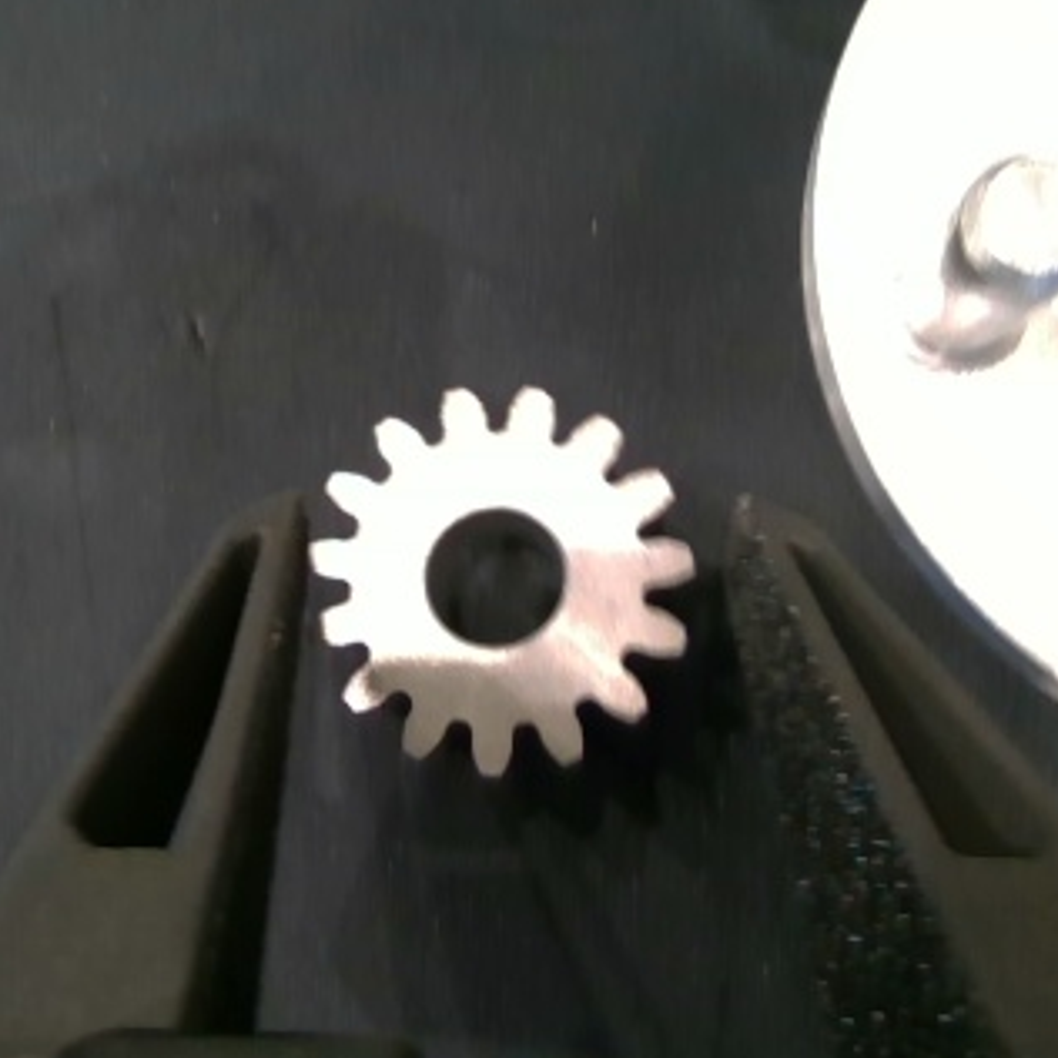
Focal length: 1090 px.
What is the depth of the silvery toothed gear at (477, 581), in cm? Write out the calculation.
Physical size ≈ 3.9 cm
Edge pixels: (333, 607), (683, 546)
Size in the image = √((683 - 333)² + (607 - 546)²) = 355 px
Depth = focal length · physical size / size in the image = 1090 · 3.9 / 355 = 12.0 cm
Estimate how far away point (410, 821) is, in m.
0.140
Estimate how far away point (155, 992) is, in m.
0.066
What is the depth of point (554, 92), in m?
0.149
